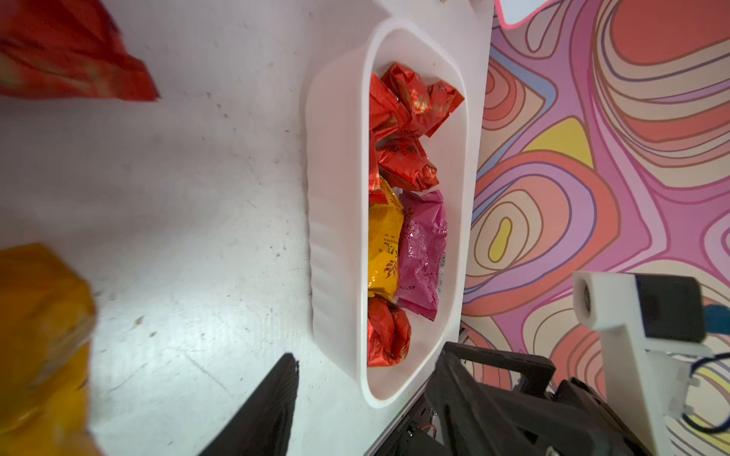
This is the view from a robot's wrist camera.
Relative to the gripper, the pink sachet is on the right.
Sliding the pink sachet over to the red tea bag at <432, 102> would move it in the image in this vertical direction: up.
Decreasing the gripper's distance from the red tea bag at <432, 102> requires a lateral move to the right.
